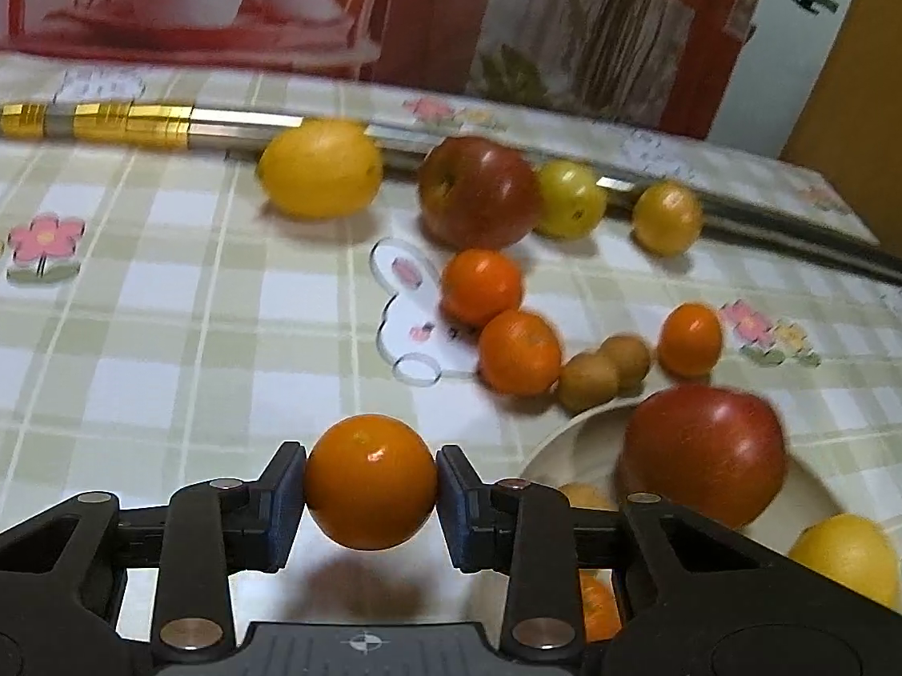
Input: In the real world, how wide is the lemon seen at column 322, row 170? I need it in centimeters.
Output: 6.3 cm
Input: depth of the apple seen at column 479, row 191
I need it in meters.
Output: 0.285 m
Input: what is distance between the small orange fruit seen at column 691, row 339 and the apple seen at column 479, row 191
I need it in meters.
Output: 0.130 m
